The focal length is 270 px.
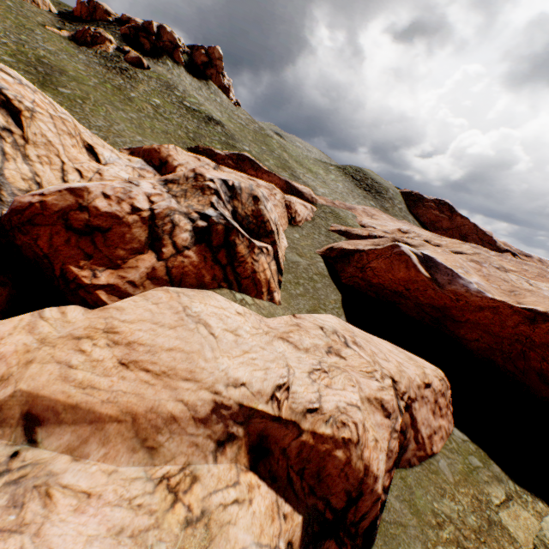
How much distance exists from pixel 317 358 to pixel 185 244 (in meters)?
8.75

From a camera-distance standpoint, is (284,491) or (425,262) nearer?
(284,491)

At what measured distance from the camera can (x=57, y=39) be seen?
134 feet

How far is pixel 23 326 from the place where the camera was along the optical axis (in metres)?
9.77

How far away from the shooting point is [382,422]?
1122 cm

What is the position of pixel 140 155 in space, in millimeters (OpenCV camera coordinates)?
(-12005, -10624, 24547)

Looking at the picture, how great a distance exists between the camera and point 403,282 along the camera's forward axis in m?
23.2

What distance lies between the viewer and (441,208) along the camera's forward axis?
61625mm

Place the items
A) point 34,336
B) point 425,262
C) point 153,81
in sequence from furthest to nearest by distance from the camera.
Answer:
1. point 153,81
2. point 425,262
3. point 34,336

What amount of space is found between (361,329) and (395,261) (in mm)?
6655

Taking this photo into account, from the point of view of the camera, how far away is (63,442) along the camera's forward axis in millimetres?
7879

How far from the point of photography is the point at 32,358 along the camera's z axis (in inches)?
345

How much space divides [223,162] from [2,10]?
37.6 m

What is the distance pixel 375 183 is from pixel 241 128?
3086 cm

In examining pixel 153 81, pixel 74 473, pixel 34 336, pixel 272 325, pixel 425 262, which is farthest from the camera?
pixel 153 81

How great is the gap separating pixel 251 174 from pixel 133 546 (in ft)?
113

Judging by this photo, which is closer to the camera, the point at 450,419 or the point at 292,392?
the point at 292,392

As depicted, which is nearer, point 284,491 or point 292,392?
point 284,491

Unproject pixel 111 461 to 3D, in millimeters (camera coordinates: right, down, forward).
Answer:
(-4749, 5446, 7977)

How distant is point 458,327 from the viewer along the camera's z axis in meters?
23.2

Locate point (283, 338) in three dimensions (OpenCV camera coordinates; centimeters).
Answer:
(44, 309, 1326)

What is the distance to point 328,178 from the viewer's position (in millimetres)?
54688

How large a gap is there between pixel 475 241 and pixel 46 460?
242 ft
